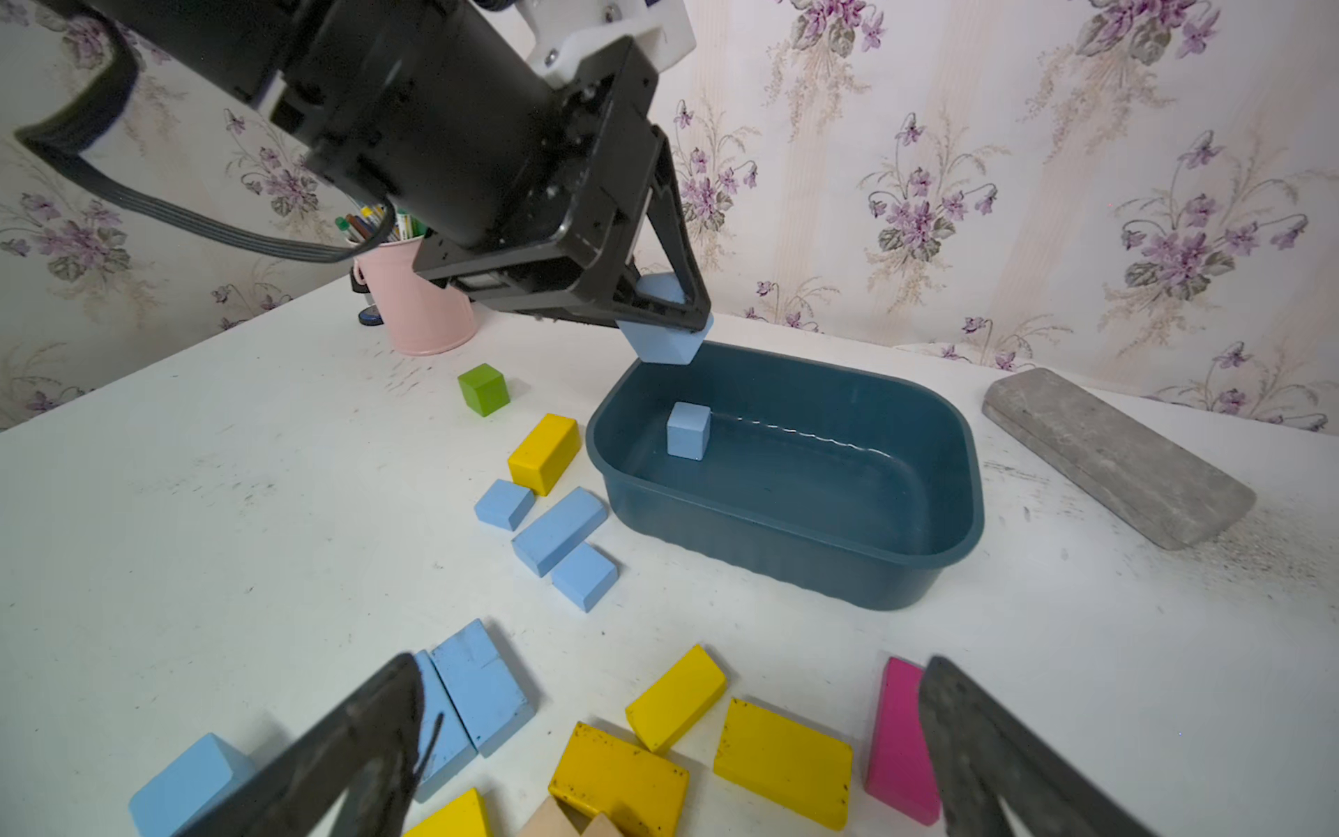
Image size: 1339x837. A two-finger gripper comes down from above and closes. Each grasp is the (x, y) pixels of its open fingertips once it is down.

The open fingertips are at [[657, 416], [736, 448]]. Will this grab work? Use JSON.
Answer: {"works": false, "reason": "blocked"}

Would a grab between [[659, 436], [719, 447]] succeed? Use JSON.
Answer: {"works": true}

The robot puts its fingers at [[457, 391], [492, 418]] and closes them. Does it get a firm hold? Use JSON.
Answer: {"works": true}

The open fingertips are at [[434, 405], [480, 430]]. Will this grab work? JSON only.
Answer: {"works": false, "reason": "misses"}

